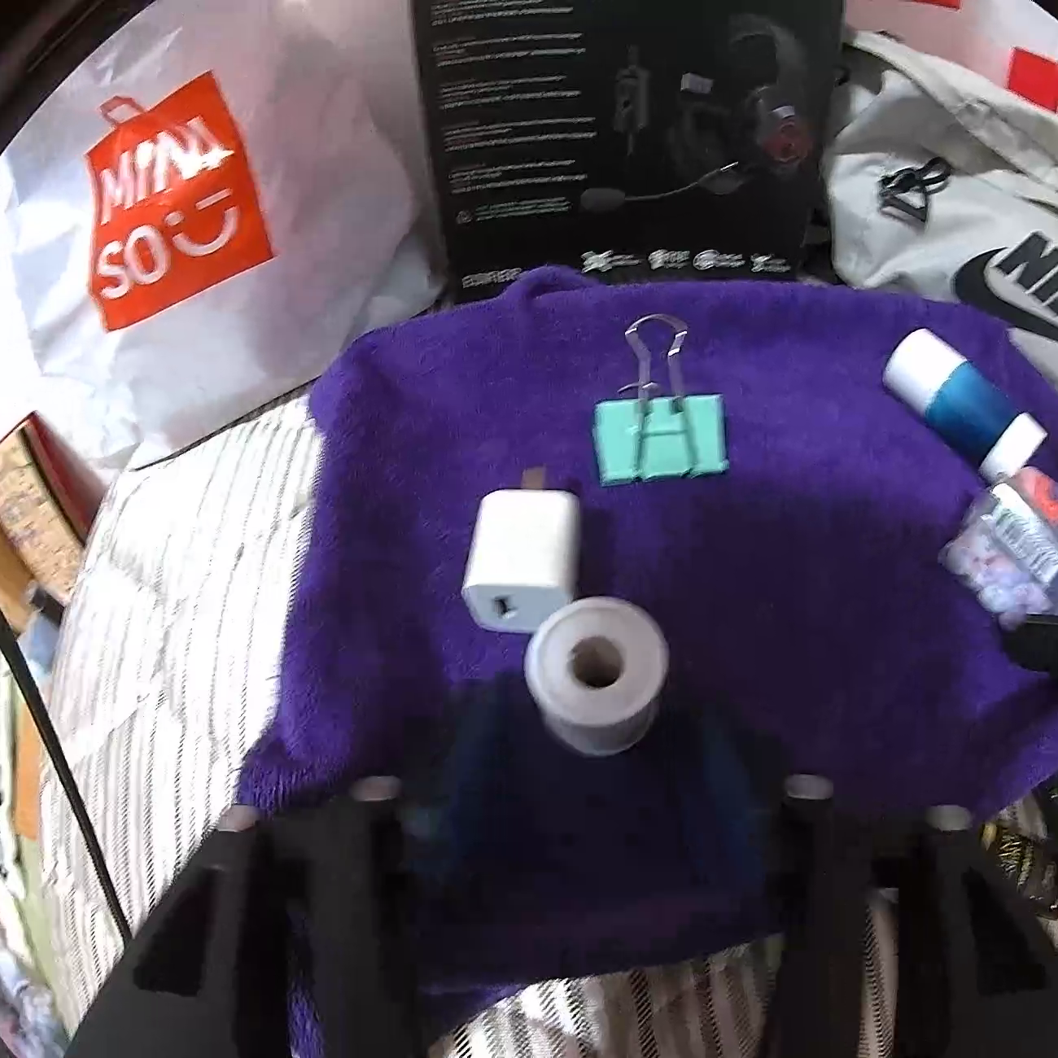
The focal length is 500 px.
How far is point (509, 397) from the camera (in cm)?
17.8
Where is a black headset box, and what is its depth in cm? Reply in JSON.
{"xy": [623, 141], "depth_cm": 17.6}
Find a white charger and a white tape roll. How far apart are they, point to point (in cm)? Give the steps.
White charger: pixel (519, 578), depth: about 11.6 cm
White tape roll: pixel (596, 659), depth: about 10.8 cm
Gap across the image: about 2.5 cm
Depth gap = 11.6 - 10.8 = 0.8 cm
Distance = sqrt(gap across the image^2 + depth gap^2) = sqrt(2.5^2 + 0.8^2) = 2.6 cm
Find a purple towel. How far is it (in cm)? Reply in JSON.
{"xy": [795, 585], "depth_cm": 14.4}
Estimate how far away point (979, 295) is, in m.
0.190
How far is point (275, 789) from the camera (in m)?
0.075
